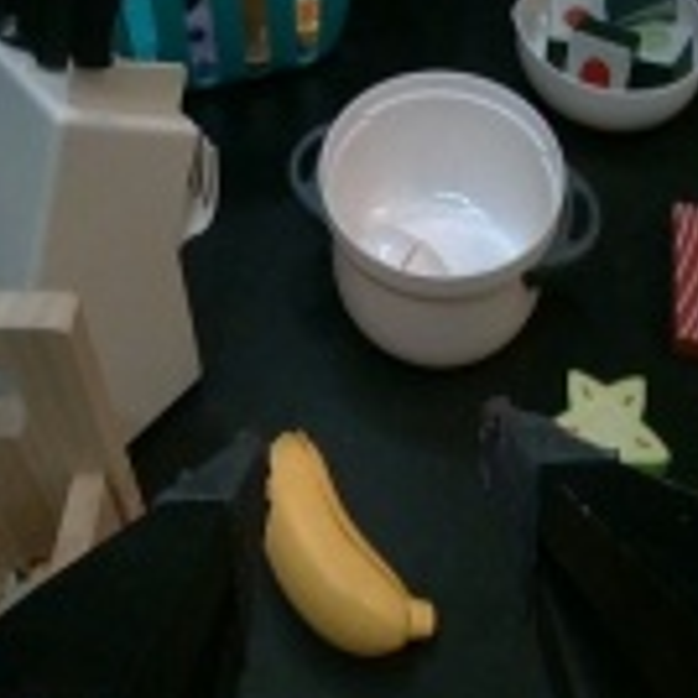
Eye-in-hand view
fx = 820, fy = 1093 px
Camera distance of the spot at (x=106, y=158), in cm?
Around 30.4 centimeters.

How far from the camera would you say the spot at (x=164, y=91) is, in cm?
31.9 centimeters or so.

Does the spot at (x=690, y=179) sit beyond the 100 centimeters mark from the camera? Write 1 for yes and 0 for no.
0

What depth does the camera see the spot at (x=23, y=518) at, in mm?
I'd say 298 millimeters.

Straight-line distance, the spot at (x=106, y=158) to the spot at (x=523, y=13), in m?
Around 0.313 meters, point to point.

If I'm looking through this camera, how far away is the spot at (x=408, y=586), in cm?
It's 33.9 centimeters away.

